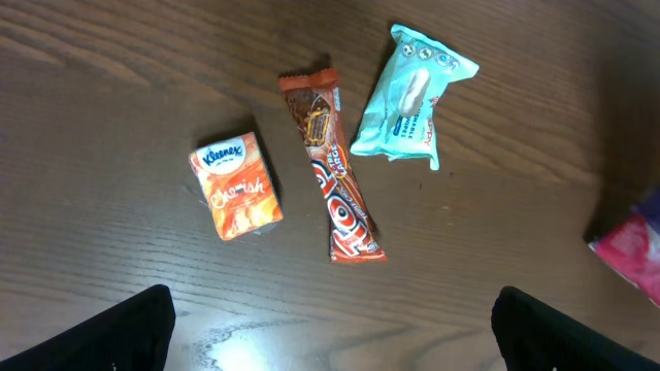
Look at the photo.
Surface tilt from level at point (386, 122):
53 degrees
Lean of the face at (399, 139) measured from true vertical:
50 degrees
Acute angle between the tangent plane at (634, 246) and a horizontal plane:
76 degrees
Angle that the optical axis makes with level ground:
74 degrees
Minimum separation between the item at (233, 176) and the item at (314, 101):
3.3 centimeters
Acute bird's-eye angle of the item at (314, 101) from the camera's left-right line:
75 degrees
